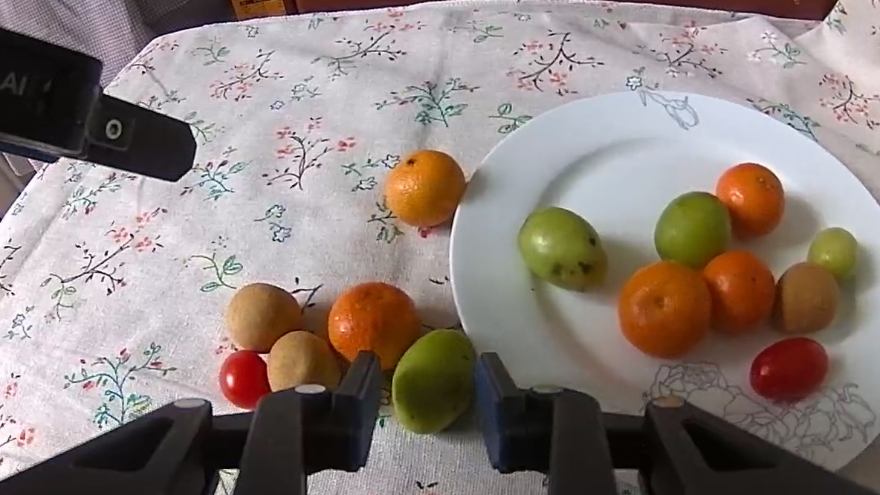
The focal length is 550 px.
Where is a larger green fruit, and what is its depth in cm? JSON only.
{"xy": [560, 247], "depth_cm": 19.2}
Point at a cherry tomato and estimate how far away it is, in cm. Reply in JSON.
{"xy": [787, 371], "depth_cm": 15.2}
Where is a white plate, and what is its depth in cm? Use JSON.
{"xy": [609, 160], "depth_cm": 24.7}
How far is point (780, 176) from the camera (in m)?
0.23
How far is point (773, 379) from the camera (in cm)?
15.4
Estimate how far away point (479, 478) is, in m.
0.17
